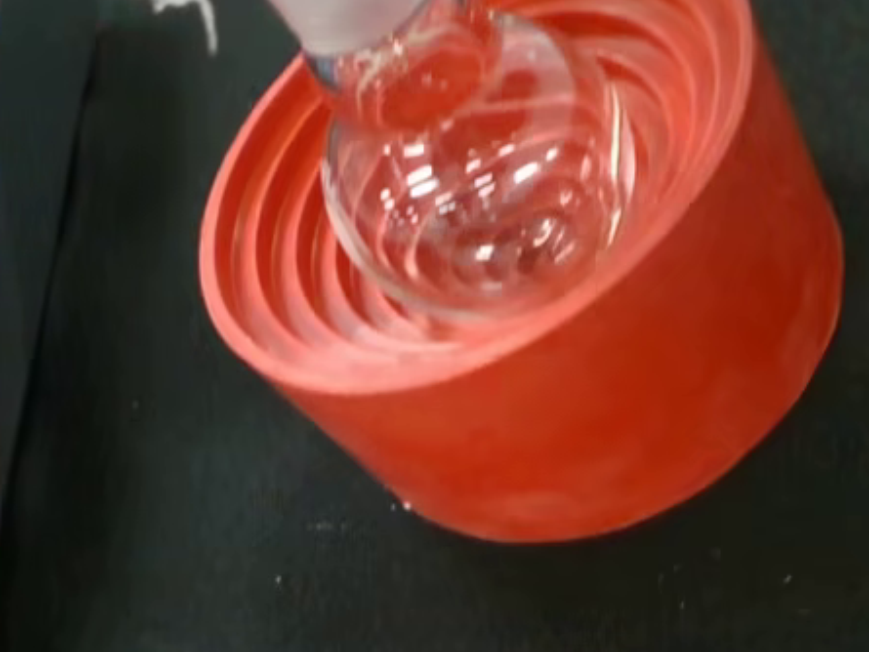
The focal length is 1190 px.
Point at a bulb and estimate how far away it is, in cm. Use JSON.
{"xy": [479, 163], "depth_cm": 17.6}
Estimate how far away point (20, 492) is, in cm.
26.3
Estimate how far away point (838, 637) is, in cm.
16.0
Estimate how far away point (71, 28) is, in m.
0.354
